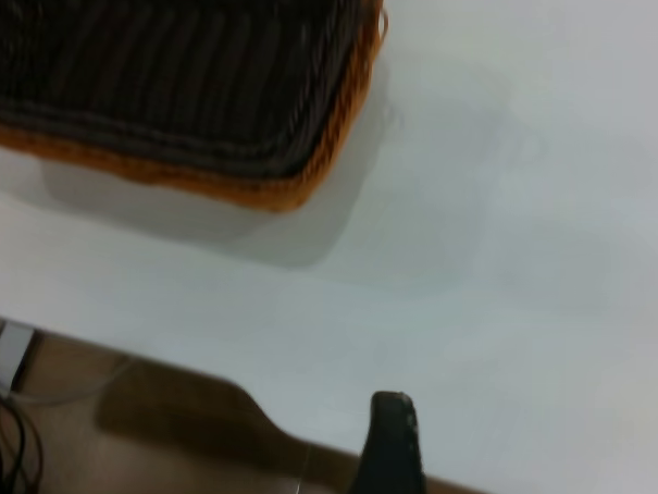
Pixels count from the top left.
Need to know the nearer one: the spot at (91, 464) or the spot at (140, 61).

spot at (140, 61)

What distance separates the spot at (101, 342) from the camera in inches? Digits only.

18.6

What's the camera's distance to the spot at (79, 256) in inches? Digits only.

19.4

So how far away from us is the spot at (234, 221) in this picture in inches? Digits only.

19.6

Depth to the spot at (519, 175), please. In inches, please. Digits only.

19.5

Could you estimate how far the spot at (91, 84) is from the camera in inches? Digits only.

21.1

